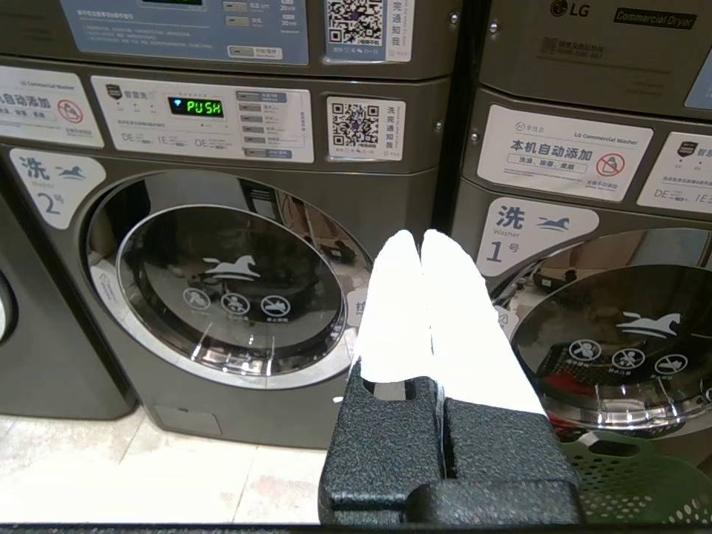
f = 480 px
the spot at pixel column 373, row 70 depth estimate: 0.579m.
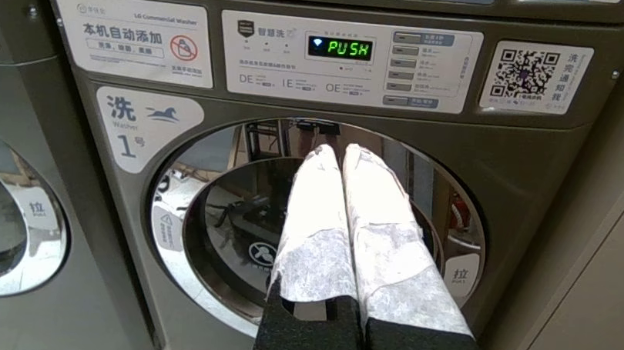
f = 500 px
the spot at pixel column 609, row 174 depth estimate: 0.667m.
